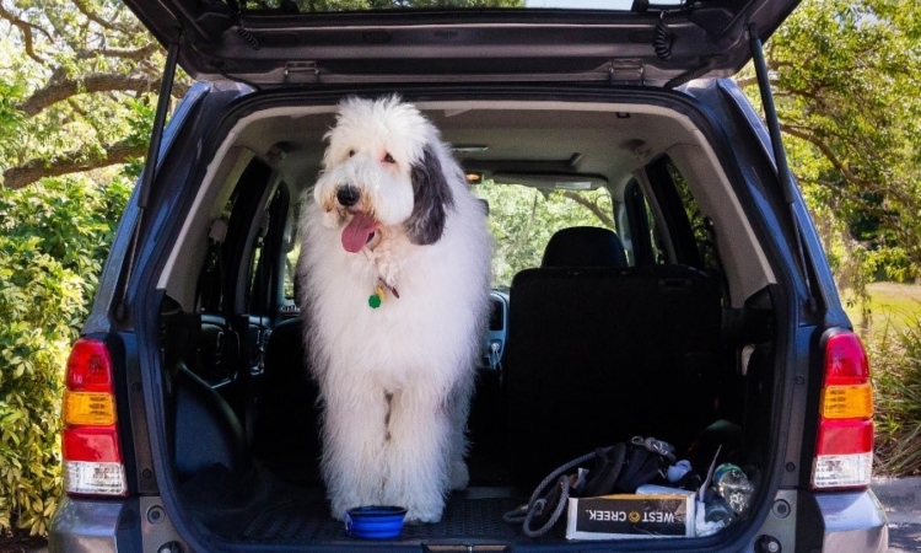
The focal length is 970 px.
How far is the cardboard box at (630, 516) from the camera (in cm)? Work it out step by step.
Endpoints: (566, 518), (694, 515)
Real size ≈ 38.8 cm
Size in pixels = √((694 - 566)² + (518 - 515)²) = 128 px
Depth = focal length × real size / size in pixels = 970 × 38.8 / 128 = 294.0 cm
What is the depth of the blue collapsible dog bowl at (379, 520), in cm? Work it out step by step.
Endpoints: (344, 522), (404, 522)
Real size ≈ 19.4 cm
Size in pixels = 404 - 344 = 60 px
Depth = focal length × real size / size in pixels = 970 × 19.4 / 60 = 313.6 cm
